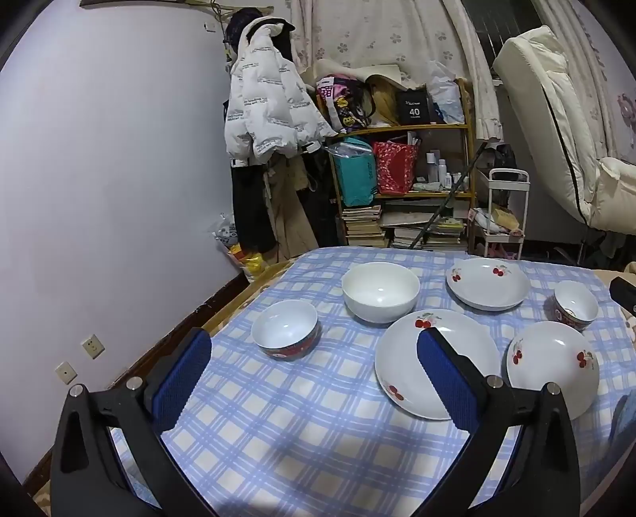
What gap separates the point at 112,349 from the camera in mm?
770

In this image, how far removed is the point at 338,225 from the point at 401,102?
2.350ft

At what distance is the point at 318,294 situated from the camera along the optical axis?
1.708 feet

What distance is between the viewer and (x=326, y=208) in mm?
1306

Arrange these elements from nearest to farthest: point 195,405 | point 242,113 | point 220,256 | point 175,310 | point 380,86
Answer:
point 195,405 → point 242,113 → point 380,86 → point 175,310 → point 220,256

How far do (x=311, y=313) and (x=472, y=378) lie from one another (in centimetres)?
35.1

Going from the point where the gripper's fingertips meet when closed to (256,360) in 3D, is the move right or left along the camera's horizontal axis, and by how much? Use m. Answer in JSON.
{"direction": "left", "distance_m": 0.099}

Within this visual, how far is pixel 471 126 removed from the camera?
0.801 m

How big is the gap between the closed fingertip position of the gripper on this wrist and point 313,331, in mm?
242

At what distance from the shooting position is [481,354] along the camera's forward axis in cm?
28.9

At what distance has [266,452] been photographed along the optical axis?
0.759 feet

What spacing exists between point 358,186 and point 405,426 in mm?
1037

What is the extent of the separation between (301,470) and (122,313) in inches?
41.70

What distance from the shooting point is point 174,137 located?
98.4 cm

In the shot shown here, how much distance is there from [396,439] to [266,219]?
1.116 meters

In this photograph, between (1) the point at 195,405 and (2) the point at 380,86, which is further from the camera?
(2) the point at 380,86

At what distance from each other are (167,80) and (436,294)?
147.8 cm

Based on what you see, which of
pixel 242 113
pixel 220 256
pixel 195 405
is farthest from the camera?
pixel 220 256

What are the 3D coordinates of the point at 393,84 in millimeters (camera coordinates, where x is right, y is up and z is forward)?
(357, 792, 866)

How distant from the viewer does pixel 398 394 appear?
0.273 metres

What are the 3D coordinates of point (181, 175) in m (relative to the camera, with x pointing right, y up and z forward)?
(-0.675, 0.418, 1.058)

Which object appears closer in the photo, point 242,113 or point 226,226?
point 242,113

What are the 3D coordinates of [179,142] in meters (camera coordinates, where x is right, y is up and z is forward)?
(-0.689, 0.593, 1.016)

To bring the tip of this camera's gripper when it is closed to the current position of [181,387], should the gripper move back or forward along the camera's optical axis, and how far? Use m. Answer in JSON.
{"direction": "back", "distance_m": 0.059}

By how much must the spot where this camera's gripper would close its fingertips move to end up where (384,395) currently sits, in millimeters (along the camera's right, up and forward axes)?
(94, -150, 155)

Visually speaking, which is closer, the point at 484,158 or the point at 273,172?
the point at 484,158

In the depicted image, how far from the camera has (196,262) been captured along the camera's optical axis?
118.8cm
